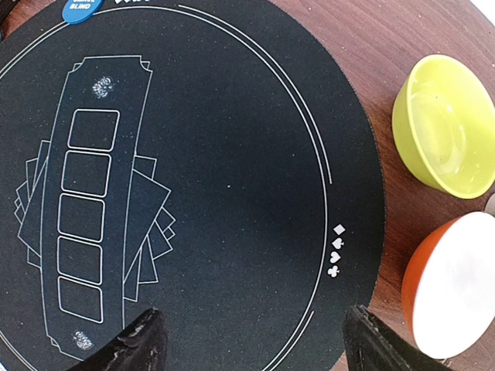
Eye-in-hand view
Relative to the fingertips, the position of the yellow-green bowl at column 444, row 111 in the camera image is higher.
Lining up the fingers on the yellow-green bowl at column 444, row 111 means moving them 176 millimetres right and 72 millimetres up.
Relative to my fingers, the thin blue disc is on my left.
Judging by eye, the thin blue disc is 183 millimetres from the camera.
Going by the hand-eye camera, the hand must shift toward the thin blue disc up.
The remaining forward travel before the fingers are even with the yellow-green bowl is 138 millimetres.
